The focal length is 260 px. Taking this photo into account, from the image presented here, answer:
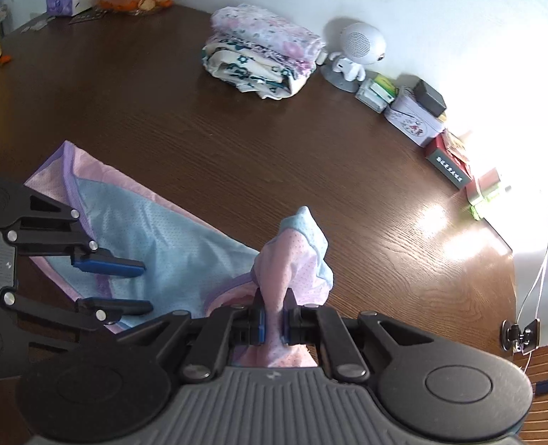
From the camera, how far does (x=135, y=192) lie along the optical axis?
0.222 m

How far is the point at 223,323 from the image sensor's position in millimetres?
85

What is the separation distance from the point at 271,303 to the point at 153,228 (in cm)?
14.1

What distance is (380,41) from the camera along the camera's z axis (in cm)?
35.0

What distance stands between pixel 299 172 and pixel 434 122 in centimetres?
30.6

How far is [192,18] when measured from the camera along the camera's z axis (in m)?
0.422

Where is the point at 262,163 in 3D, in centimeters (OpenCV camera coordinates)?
(-1.3, -6.6, 29.1)

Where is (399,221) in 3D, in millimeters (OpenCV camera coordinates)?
(166, -2, 324)

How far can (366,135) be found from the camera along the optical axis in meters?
0.388

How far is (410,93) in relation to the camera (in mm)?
405

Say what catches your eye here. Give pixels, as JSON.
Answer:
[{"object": "small stand", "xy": [519, 334]}]

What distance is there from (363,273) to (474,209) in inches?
13.68

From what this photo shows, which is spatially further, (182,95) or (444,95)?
(444,95)

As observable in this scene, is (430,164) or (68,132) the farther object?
(430,164)

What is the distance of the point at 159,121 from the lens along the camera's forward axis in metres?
0.273

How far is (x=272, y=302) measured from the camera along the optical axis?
0.117 metres

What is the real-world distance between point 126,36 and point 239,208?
16.23 inches

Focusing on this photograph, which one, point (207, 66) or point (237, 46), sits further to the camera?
point (207, 66)
